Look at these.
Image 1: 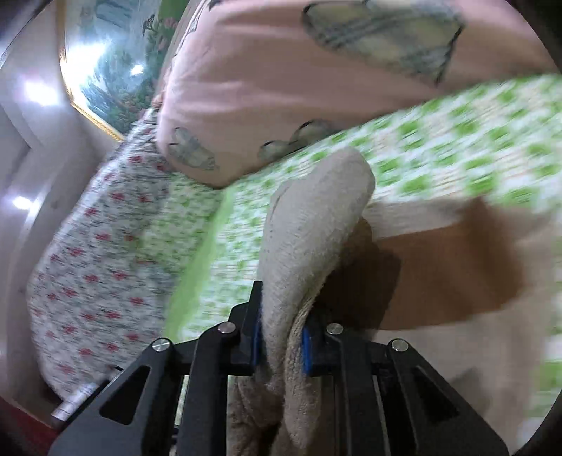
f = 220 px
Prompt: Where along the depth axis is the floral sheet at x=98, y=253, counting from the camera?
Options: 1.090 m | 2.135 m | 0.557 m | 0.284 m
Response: 0.557 m

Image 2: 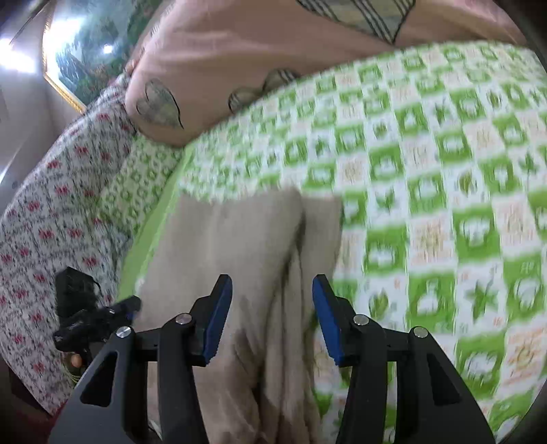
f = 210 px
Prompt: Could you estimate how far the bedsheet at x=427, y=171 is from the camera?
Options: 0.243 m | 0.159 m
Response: 0.159 m

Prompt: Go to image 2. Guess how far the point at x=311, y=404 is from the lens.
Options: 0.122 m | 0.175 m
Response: 0.122 m

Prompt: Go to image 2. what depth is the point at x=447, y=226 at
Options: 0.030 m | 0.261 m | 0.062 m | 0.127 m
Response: 0.127 m

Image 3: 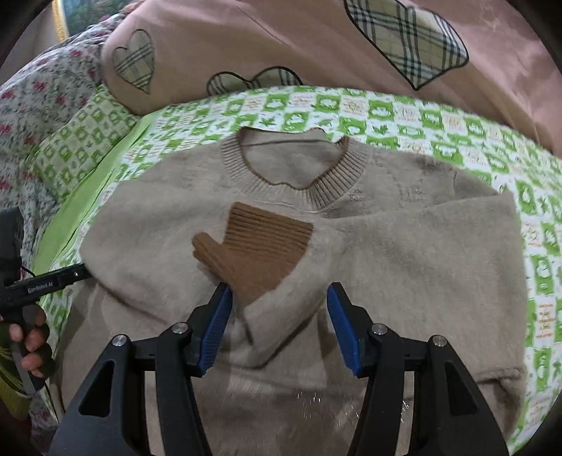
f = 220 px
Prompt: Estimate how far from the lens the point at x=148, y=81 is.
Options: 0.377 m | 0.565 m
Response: 0.377 m

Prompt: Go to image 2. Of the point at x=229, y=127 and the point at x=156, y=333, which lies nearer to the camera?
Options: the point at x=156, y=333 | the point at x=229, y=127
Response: the point at x=156, y=333

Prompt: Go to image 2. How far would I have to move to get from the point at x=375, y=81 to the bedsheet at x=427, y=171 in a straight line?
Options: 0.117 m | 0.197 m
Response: 0.197 m

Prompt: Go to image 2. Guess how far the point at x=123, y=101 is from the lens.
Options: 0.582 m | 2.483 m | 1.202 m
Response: 0.582 m

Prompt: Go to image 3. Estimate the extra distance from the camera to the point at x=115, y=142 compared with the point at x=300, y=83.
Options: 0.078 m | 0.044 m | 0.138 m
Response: 0.138 m

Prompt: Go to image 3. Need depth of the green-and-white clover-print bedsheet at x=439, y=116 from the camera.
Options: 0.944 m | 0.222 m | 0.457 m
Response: 0.222 m

